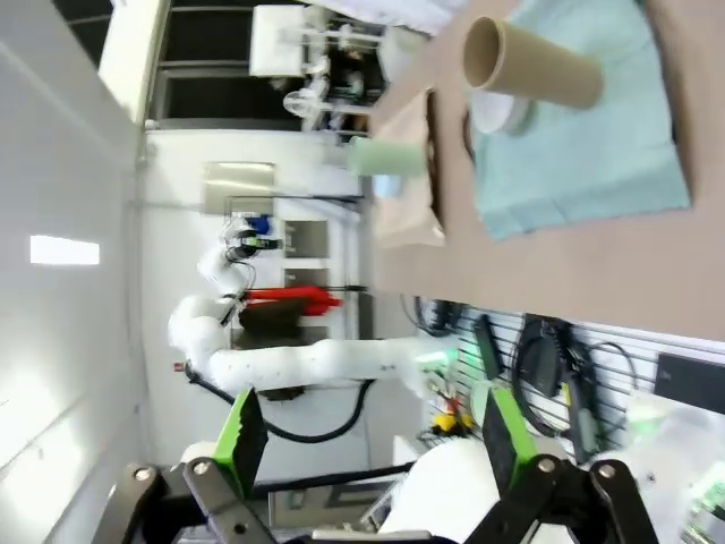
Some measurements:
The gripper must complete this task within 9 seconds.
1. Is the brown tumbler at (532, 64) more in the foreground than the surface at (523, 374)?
yes
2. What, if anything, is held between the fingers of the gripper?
The gripper is not holding anything.
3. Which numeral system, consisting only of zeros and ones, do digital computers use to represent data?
The binary system
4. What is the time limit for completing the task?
9 seconds
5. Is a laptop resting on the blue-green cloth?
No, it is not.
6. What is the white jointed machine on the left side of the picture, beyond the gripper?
A robot arm
